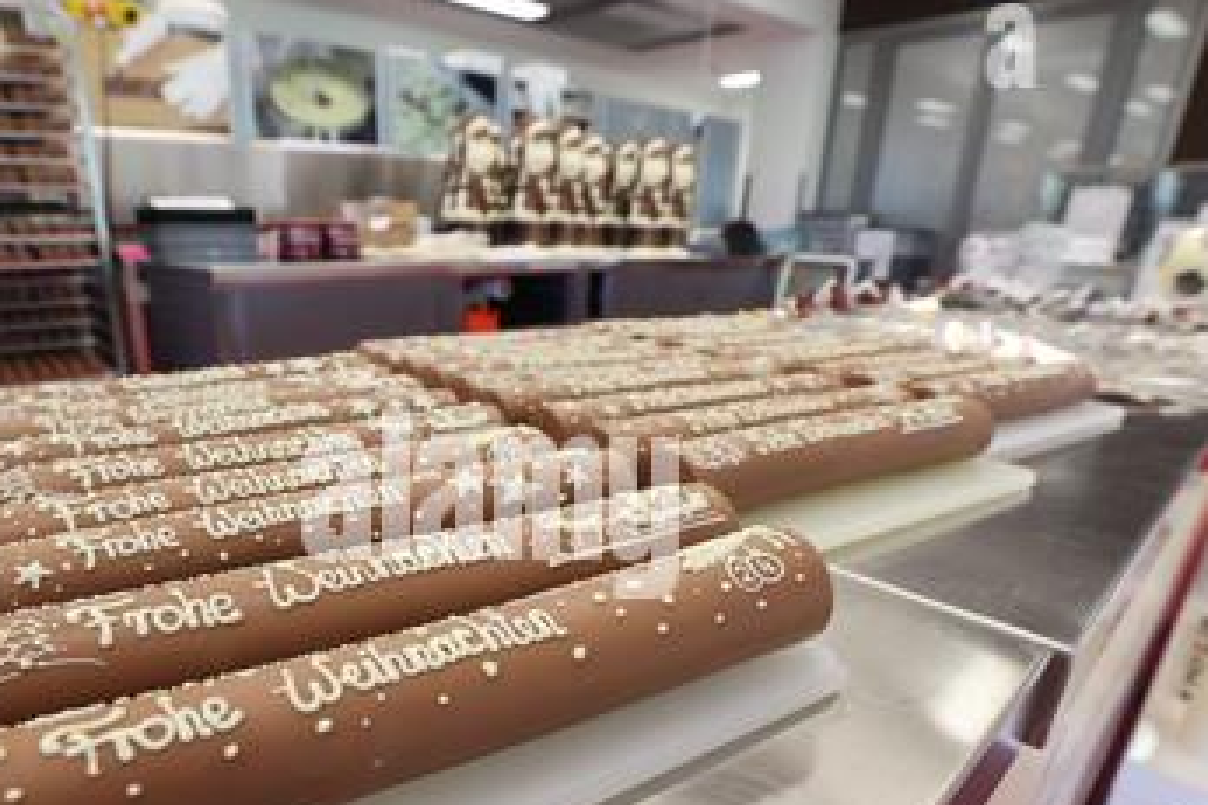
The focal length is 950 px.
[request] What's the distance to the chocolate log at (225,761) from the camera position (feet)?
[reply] ~1.2 feet
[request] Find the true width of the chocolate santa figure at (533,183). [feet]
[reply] ~0.4 feet
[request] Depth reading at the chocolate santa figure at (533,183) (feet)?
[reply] ~9.8 feet
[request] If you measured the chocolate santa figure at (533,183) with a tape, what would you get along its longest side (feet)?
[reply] ~1.2 feet
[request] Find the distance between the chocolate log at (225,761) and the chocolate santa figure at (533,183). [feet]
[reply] ~9.5 feet
